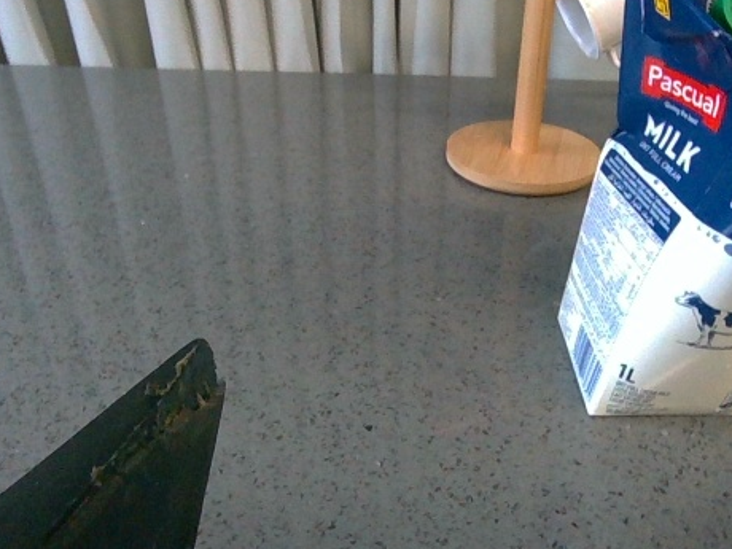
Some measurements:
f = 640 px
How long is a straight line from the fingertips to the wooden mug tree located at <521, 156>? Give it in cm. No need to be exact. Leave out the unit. 42
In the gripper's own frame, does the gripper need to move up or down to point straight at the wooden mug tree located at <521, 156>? down
